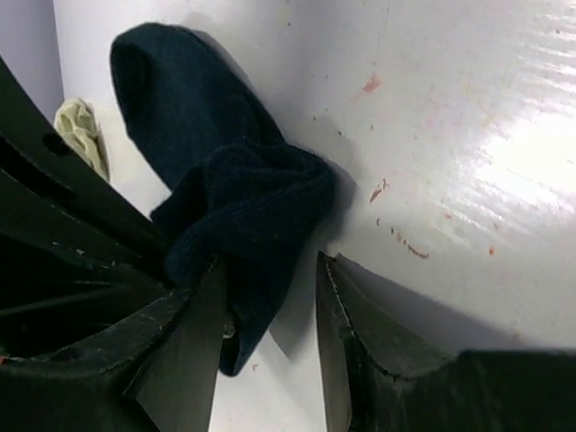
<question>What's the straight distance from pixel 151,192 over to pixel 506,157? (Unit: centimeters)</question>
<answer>26.6 cm.</answer>
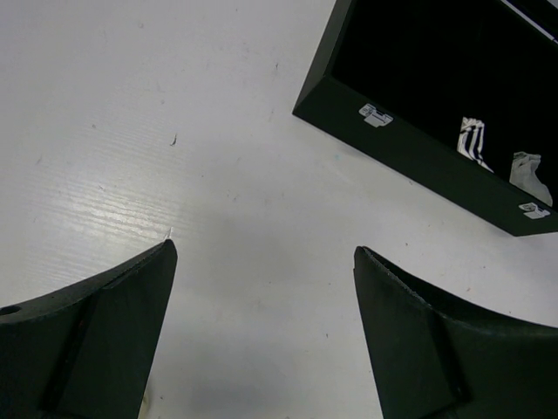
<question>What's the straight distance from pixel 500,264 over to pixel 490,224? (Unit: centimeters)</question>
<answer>5.3 cm.</answer>
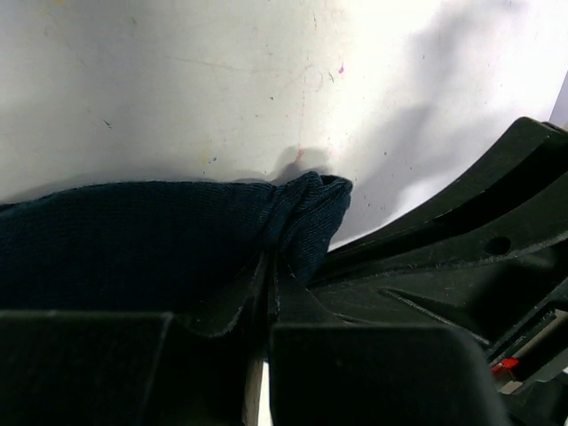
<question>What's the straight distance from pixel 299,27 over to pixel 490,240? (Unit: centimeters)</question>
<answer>10.3 cm.</answer>
